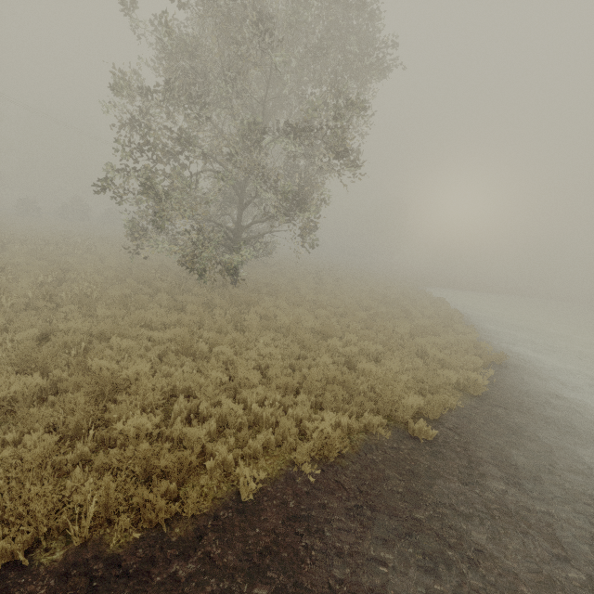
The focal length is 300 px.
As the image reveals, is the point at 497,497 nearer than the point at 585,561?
No

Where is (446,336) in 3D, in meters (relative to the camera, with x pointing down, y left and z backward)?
(1.85, -7.03, -13.92)

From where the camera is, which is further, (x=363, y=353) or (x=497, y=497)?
(x=363, y=353)

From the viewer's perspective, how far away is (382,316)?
1631 cm

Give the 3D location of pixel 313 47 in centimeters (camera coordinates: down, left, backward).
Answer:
(-1049, -68, -1251)

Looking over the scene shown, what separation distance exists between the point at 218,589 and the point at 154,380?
4.18 meters

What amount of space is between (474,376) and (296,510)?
7501 mm

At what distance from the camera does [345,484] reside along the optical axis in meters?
5.05

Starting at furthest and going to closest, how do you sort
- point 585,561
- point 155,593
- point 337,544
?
point 585,561 > point 337,544 > point 155,593

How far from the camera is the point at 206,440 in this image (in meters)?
5.07

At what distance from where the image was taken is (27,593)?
9.90 feet

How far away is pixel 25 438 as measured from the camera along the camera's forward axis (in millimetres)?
4320

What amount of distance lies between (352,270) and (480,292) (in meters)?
21.5

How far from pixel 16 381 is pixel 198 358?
12.6 feet

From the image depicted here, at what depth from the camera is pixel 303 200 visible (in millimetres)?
13688

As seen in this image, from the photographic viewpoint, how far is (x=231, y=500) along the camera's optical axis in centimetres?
439

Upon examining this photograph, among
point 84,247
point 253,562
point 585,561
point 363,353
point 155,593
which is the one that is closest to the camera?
point 155,593

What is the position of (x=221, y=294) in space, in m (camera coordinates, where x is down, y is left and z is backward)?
(-0.11, 3.69, -14.48)

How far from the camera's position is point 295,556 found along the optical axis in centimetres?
381

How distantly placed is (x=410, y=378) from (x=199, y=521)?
6.35m

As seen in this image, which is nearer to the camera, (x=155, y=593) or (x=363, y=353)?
(x=155, y=593)
